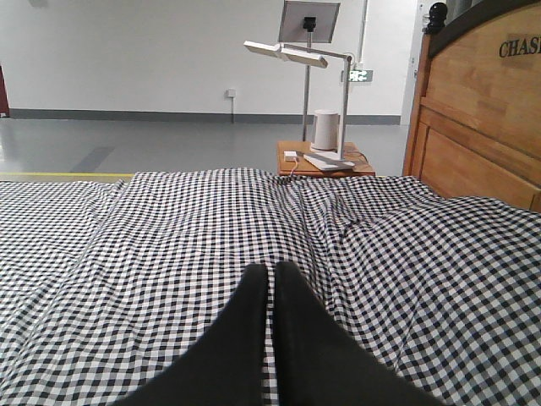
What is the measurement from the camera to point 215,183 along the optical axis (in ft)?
4.263

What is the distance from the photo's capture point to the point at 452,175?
127.4cm

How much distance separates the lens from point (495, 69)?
41.27 inches

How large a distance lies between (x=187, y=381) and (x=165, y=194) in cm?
123.3

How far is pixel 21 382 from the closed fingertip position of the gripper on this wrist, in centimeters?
60.5

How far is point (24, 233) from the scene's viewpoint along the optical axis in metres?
1.128

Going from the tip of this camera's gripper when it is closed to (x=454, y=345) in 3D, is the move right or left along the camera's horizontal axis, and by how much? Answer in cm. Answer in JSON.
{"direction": "right", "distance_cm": 27.7}

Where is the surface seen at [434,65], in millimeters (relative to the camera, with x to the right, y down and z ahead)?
(531, -404, 1381)

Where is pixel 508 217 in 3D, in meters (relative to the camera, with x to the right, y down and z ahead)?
(0.460, 0.056, 0.825)

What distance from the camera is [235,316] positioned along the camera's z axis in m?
0.086

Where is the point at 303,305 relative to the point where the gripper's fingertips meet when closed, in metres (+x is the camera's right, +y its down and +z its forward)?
(0.007, -0.005, -0.029)

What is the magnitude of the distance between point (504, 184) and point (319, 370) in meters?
1.097

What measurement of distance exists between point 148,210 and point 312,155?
0.915 m

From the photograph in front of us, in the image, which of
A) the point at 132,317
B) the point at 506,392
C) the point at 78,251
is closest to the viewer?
the point at 506,392

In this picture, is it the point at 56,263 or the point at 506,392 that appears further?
the point at 56,263

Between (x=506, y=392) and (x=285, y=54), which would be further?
(x=285, y=54)

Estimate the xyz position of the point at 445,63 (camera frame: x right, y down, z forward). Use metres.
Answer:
(0.535, -0.389, 1.306)

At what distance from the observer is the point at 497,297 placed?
660 millimetres

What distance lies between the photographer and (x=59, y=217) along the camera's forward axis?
1229 mm

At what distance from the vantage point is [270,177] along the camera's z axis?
4.585 ft

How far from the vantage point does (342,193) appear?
1.368m

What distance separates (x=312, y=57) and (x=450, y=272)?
32.49 inches

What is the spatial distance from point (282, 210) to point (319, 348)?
1086 mm

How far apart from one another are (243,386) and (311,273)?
0.817 m

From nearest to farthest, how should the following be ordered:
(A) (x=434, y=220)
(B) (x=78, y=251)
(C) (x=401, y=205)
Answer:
(A) (x=434, y=220) → (B) (x=78, y=251) → (C) (x=401, y=205)

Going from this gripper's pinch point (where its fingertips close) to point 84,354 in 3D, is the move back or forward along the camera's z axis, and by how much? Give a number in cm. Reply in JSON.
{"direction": "forward", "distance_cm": 49.6}

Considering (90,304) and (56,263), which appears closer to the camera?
(90,304)
